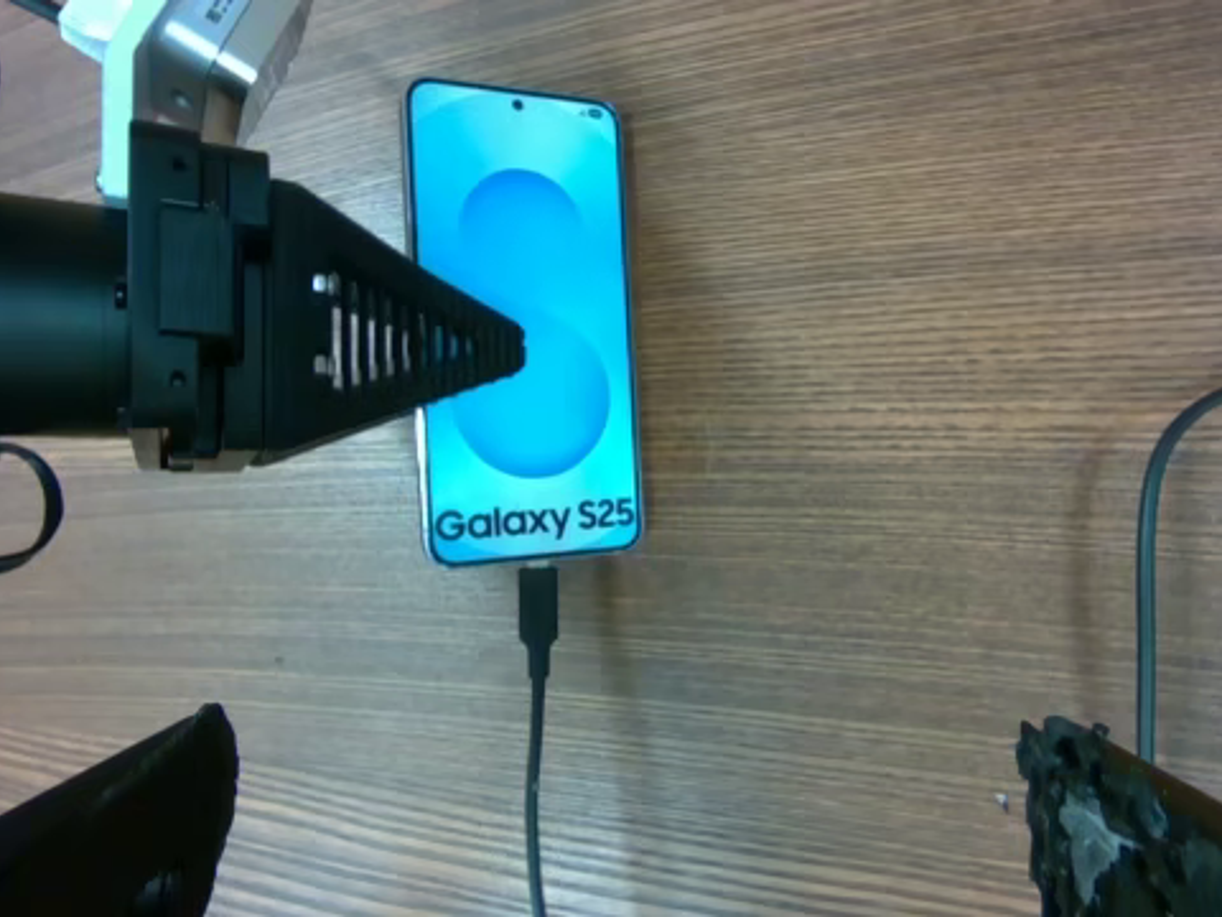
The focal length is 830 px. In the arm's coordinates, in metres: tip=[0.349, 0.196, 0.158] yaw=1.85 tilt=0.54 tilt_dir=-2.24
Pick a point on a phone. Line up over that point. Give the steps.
Phone: at (515, 151)
Where the gripper would land: (814, 572)
Offset right in the image ~ -0.089 m
Offset up in the image ~ 0.129 m
Image right, in the arm's axes = (cos(yaw), sin(yaw)) = (cos(1.85), sin(1.85)) = (-0.276, 0.961)
Image up, in the arm's axes = (-sin(yaw), cos(yaw)) = (-0.961, -0.276)
Move = offset right * image right + offset up * image up = -0.089 * (-0.276, 0.961) + 0.129 * (-0.961, -0.276) = (-0.099, -0.121) m
Goal = tip + move = (0.349, 0.196) + (-0.099, -0.121) = (0.250, 0.075) m
Distance to move = sqrt((-0.099)**2 + (-0.121)**2) = 0.156 m
Lined up to begin with (within 0.02 m)? 0.156 >= 0.02, so no
